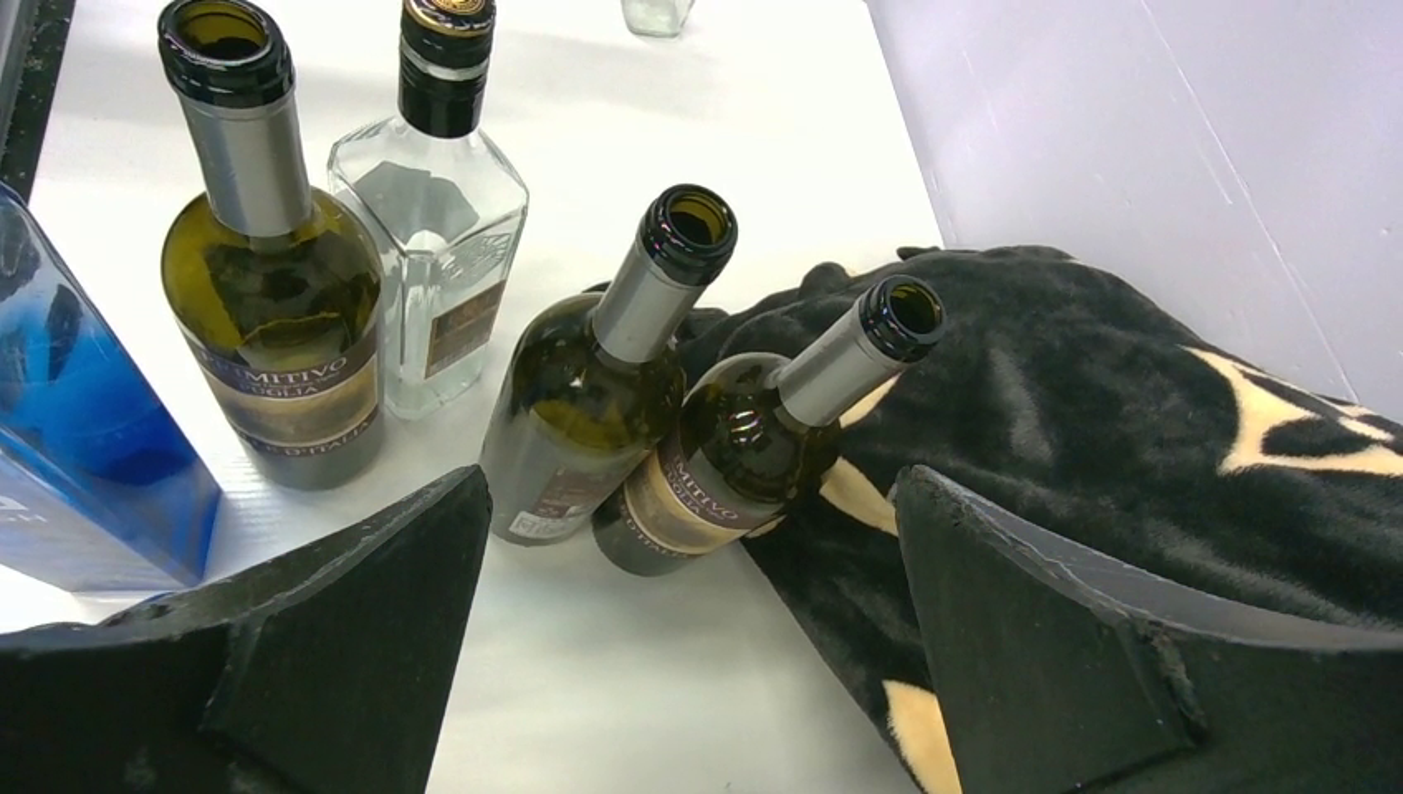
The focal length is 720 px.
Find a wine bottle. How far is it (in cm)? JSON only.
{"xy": [746, 454], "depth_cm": 30.3}
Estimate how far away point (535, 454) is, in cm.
31.0
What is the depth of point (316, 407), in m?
0.31
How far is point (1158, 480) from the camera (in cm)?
29.0
